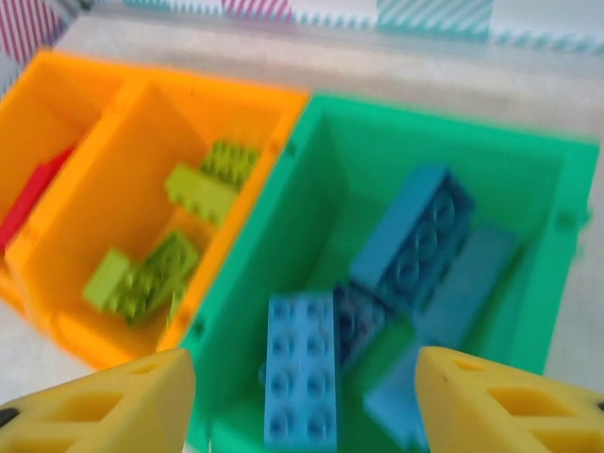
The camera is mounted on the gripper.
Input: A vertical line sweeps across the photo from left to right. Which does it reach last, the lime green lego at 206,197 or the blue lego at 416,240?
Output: the blue lego
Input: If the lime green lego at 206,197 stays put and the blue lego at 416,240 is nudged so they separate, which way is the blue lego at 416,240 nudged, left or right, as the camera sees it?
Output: right
